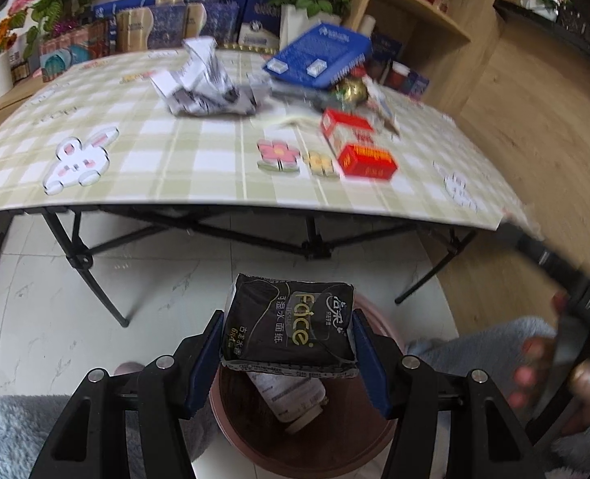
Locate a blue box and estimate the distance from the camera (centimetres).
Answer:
column 317, row 55, 31.3 cm
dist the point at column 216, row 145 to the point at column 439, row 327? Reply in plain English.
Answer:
roughly 90.6 cm
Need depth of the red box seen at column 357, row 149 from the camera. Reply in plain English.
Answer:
Looks like 22.7 cm.
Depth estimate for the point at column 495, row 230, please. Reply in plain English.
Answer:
Close to 30.0 cm.
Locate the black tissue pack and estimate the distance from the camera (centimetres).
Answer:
column 288, row 320, 10.9 cm
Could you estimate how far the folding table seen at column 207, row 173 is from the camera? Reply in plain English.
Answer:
It's about 18.7 cm away.
